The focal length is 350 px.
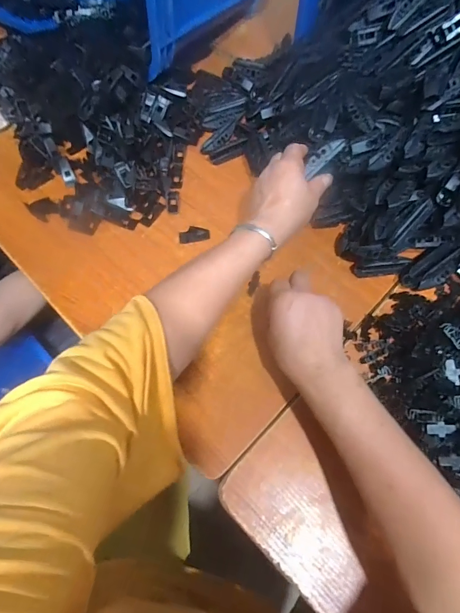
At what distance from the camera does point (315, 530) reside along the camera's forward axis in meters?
0.340

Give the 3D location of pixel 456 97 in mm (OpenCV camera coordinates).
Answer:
(255, -235, 397)

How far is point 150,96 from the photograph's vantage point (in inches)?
21.49

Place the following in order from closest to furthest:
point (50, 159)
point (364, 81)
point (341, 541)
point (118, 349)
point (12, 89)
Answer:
point (118, 349), point (341, 541), point (364, 81), point (50, 159), point (12, 89)

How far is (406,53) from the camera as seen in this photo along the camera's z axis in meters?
0.442

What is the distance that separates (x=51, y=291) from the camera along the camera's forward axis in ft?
1.480

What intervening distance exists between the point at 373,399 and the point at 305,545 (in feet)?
0.516

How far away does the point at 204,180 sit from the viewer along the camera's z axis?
528mm

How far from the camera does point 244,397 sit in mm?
397

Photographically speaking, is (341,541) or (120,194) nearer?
(341,541)

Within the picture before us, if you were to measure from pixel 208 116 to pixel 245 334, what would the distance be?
1.207ft

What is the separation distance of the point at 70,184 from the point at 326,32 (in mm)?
438

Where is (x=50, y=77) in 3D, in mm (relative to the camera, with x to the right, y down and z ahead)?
(-278, -354, 546)

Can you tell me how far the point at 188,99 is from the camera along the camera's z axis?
1.912 ft

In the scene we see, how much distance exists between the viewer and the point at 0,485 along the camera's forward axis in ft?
0.583

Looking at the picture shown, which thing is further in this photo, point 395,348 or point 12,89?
point 12,89

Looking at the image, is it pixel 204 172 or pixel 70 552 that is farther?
pixel 204 172

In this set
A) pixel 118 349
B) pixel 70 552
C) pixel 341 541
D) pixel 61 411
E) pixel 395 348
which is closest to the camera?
pixel 70 552

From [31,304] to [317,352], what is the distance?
1.698 ft

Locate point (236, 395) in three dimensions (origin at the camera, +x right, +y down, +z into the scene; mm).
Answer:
(7, 100, 397)

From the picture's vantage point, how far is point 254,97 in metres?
0.561

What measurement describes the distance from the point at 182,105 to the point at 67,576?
0.607 m

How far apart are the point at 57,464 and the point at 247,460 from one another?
0.218 metres
